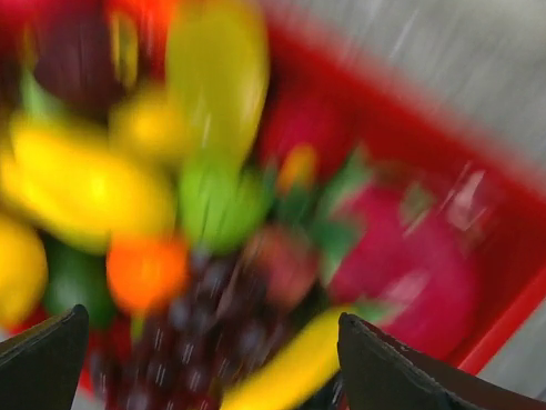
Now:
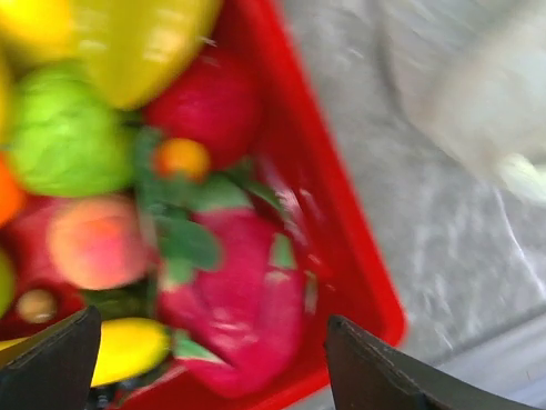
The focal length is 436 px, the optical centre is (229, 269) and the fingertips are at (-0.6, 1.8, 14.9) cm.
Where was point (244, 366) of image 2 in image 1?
[430, 302]
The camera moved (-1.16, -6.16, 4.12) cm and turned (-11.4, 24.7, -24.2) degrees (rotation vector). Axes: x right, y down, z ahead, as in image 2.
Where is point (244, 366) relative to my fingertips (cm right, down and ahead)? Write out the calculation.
In image 1: (430, 302)
Lens distortion: small
Corrected for the turn = (430, 302) rotated by (11.4, -24.7, 24.2) degrees = (223, 252)
Shift in y = 252 - 366 = -114 px
Pixels from centre = 252 - 269 = -17 px
Depth = (focal length * move down - pixels from centre * move ahead) / shift = (436 * (-6.16) - (-17) * 4.12) / (-114) = (-2685.76 - (-70.04)) / (-114) = -2615.72 / (-114) = 22.9 cm
Right of the camera = (x - centre x) * depth / focal length = (244 - 229) * 22.9 / 436 = 0.8 cm
Down from the camera = (y - centre y) * depth / focal length = (366 - 269) * 22.9 / 436 = 5.1 cm
From the fingertips = (right, down, depth) - fingertips = (0.8, 5.1, 22.9) - (-0.6, 1.8, 14.9) = (1.4, 3.3, 8.0) cm
Would the fingertips close on that exact spot? no
